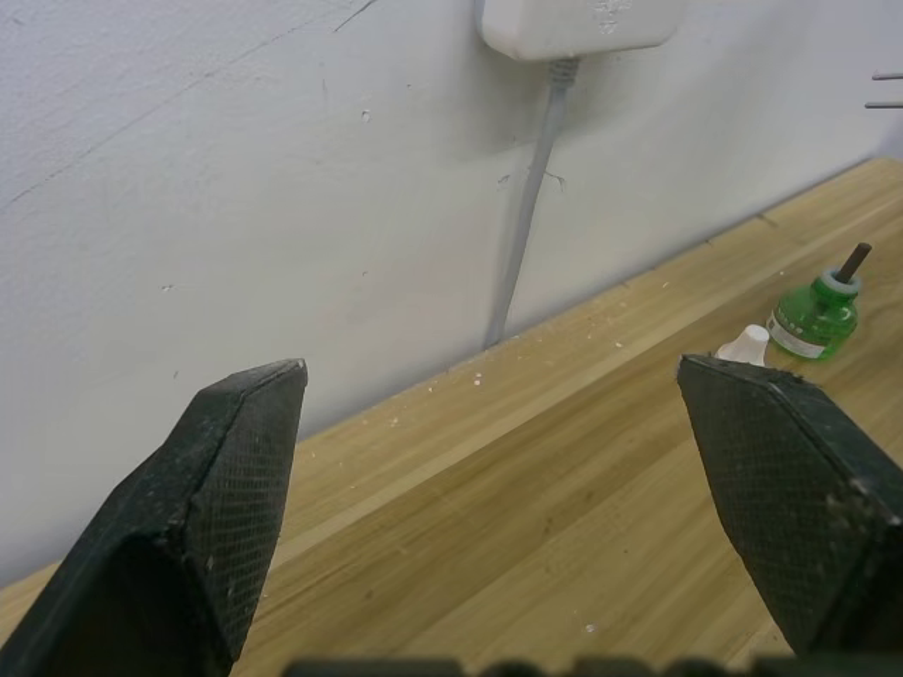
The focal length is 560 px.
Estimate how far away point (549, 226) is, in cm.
32.3
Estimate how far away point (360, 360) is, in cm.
29.9
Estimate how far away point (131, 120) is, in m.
0.17
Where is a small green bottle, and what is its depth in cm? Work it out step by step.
Location: (816, 313)
Opposite edges: (813, 281), (849, 335)
Apparent size = √((849 − 813)² + (335 − 281)²) = 65 px
Actual size ≈ 4.0 cm
Distance from the camera = focal length × actual size ÷ apparent size = 560 × 4.0 ÷ 65 = 34.5 cm
